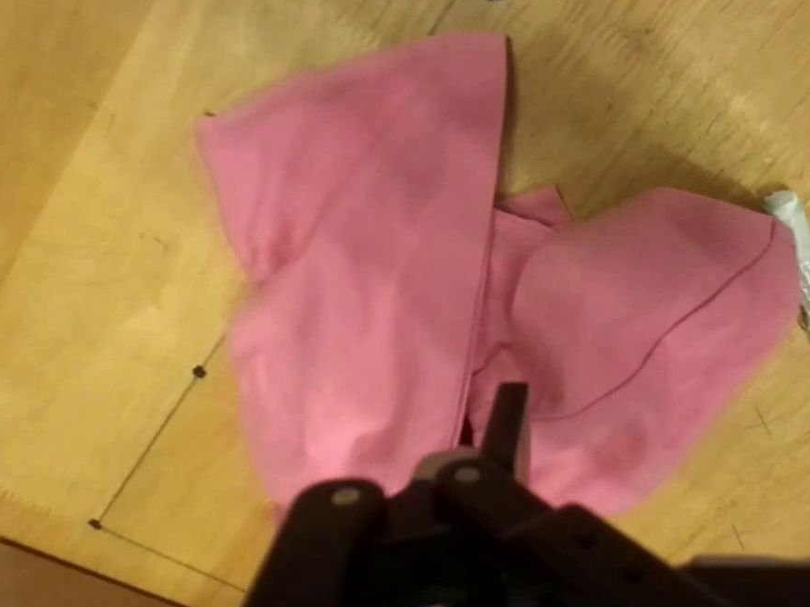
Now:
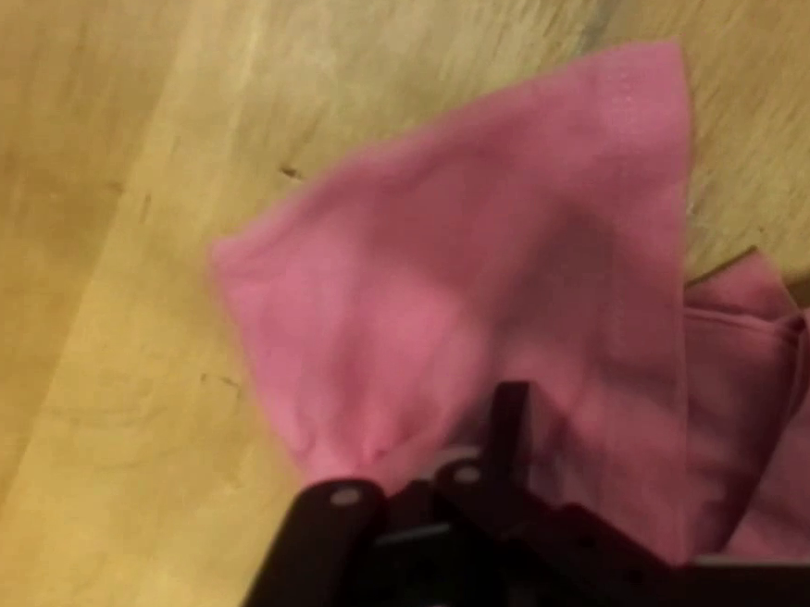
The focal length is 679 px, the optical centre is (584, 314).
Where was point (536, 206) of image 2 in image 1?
[368, 162]
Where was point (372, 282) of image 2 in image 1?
[259, 192]
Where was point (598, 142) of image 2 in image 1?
[410, 130]
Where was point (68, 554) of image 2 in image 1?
[38, 336]
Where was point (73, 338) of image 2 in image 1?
[55, 195]
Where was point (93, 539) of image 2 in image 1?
[56, 328]
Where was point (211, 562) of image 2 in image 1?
[137, 354]
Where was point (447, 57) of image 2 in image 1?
[319, 60]
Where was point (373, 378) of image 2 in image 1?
[254, 252]
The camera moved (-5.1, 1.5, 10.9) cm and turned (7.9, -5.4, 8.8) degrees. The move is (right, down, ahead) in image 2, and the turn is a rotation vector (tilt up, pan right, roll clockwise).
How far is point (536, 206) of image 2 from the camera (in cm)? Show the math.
Same point in image 1: (368, 162)
Lens distortion: small
Corrected for the turn = (368, 162) rotated by (-7.9, 5.4, -8.8) degrees = (427, 289)
Parallax in x = 427 - 536 = -109 px
Pixels from centre = 427 - 584 = -157 px
Depth = (focal length * move right - pixels from centre * move ahead) / parallax = (679 * (-5.1) - (-157) * 10.9) / (-109) = (-3462.9 - (-1711.3)) / (-109) = -1751.6 / (-109) = 16.1 cm
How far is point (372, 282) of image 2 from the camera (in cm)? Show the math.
Same point in image 1: (259, 192)
Lens distortion: small
Corrected for the turn = (259, 192) rotated by (-7.9, 5.4, -8.8) degrees = (330, 333)
Parallax in y = 333 - 282 = 51 px
Pixels from centre = 333 - 314 = 19 px
Depth = (focal length * move down - pixels from centre * move ahead) / parallax = (679 * 1.5 - 19 * 10.9) / 51 = (1018.5 - 207.1) / 51 = 811.4 / 51 = 15.9 cm
